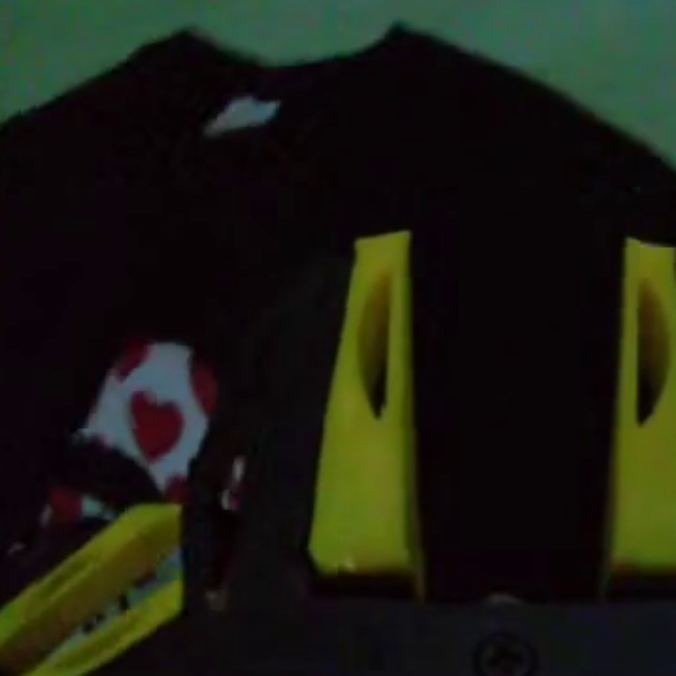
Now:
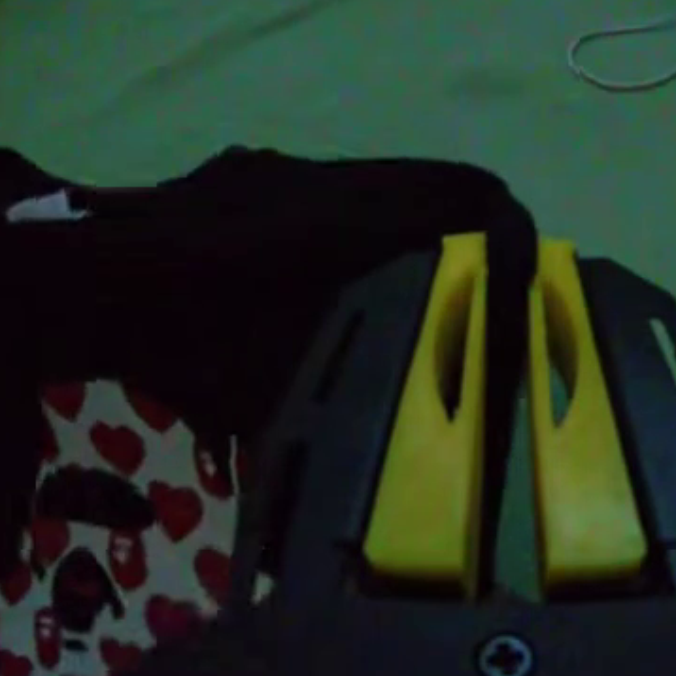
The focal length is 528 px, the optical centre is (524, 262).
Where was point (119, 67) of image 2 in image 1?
out of view
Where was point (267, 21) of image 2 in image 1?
out of view
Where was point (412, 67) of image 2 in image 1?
out of view
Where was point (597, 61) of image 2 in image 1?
out of view
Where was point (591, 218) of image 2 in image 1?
out of view
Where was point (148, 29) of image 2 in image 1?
out of view
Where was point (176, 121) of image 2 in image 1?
out of view
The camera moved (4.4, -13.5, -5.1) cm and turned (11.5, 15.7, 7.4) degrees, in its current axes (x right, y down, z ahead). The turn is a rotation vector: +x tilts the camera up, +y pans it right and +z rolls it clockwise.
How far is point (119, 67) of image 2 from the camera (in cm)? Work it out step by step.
Match in image 1: out of view, so can't triangulate
Depth: about 56.5 cm
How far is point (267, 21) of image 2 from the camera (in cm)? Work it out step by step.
Match in image 1: out of view, so can't triangulate
Depth: about 63.7 cm
